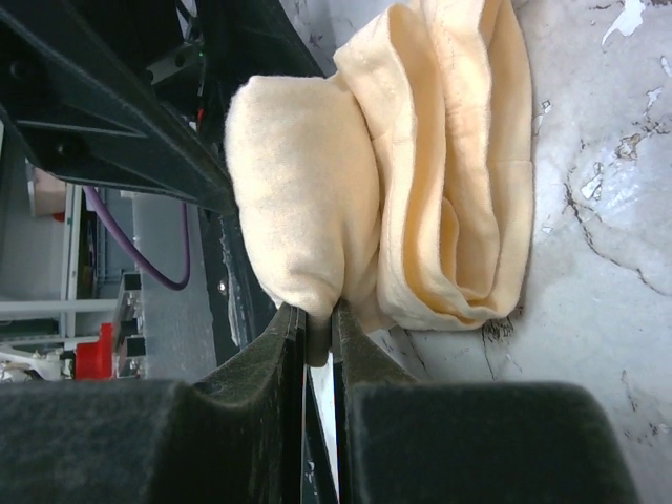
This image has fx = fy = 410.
Q: Of the surface at column 628, row 432 and the surface at column 217, row 314, which one is farther from the camera?
A) the surface at column 217, row 314 B) the surface at column 628, row 432
A: A
Q: The surface at column 454, row 353 to the surface at column 628, row 432, how far?
A) 9.1cm B) 5.0cm
A: B
Q: Between the surface at column 562, row 162 and the surface at column 63, row 316, which is at greater depth?
A) the surface at column 562, row 162 B) the surface at column 63, row 316
A: B
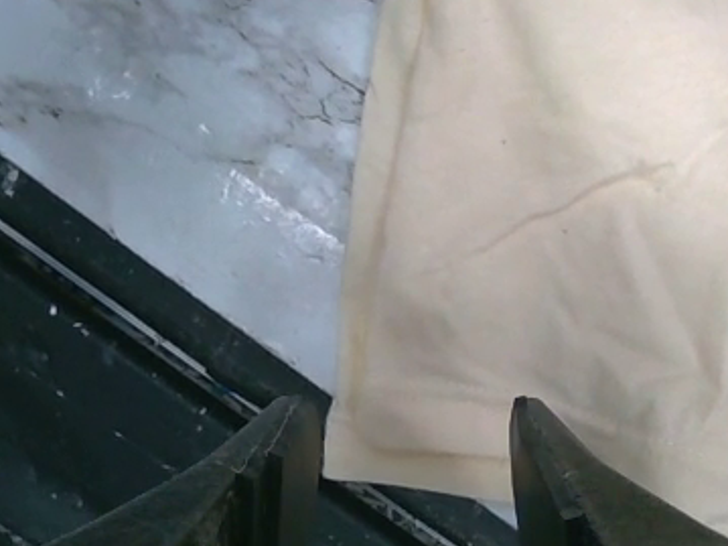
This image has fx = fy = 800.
Q: Of the surface at column 599, row 151 and the surface at column 5, row 199, which one is farther from the camera?
A) the surface at column 599, row 151 B) the surface at column 5, row 199
A: B
Q: The surface at column 402, row 35 to the surface at column 629, row 260, how far?
A) 3.4cm B) 15.3cm C) 7.3cm
A: C
